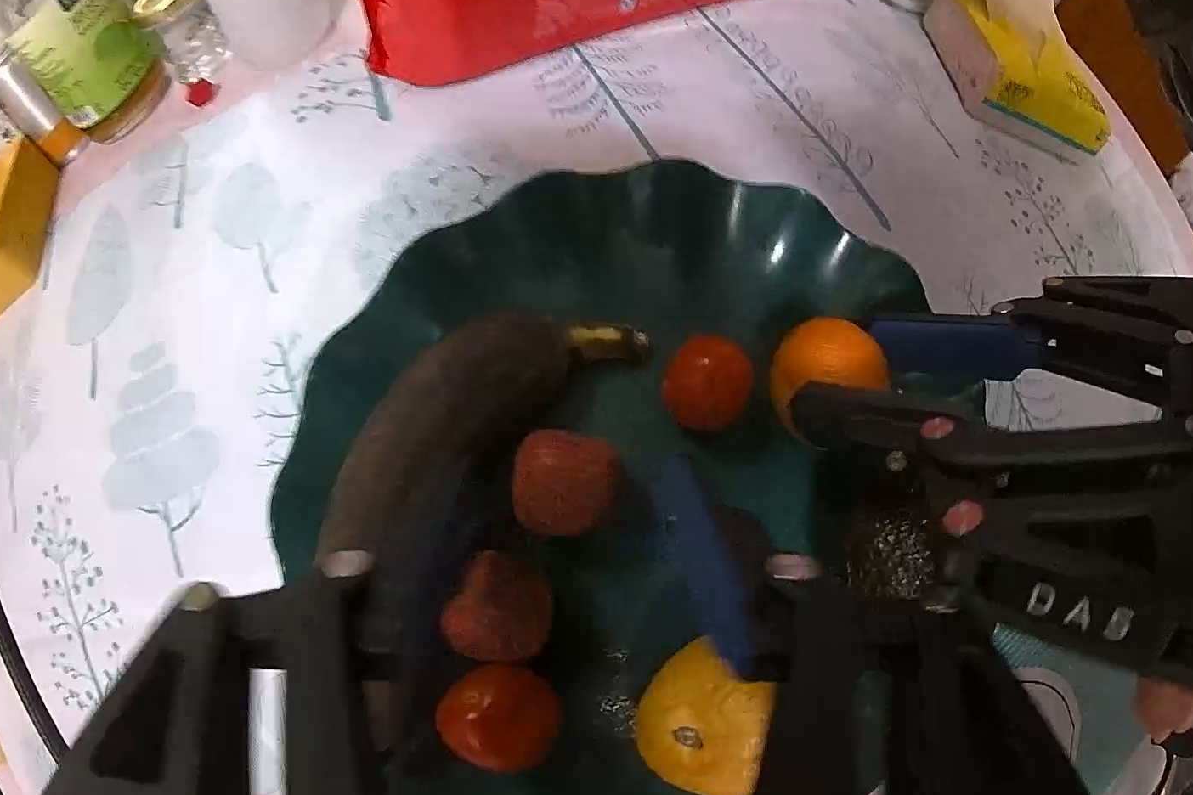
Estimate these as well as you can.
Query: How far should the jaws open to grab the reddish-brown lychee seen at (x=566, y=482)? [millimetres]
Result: Around 27 millimetres, I'd say.
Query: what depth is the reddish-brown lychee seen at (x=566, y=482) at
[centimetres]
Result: Depth: 12.8 centimetres.
